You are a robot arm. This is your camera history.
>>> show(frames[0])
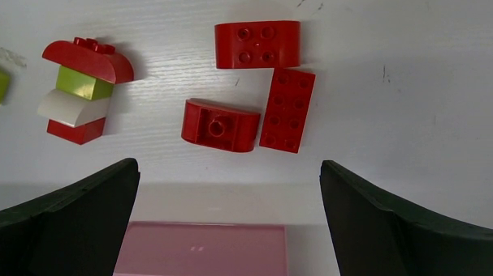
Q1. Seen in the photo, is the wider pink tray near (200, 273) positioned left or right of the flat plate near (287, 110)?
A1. left

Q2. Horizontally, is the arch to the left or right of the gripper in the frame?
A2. right

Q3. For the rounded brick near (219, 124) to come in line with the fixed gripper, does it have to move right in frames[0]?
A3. yes

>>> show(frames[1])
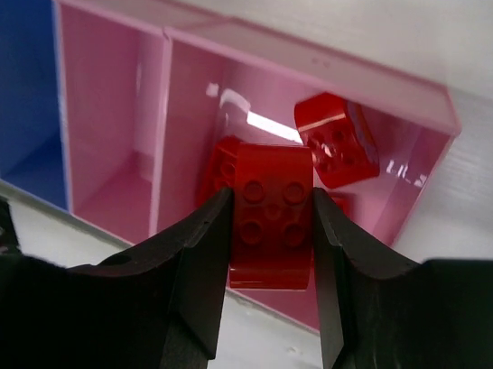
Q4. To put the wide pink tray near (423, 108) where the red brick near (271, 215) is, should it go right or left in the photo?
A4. left

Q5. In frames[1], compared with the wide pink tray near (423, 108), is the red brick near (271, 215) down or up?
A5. down

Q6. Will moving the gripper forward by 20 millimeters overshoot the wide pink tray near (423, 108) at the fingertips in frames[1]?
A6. no

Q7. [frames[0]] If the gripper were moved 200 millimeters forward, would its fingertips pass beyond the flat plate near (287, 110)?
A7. yes

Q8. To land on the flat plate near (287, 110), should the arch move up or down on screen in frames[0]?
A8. down

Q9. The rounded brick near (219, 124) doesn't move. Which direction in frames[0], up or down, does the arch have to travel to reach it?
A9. down

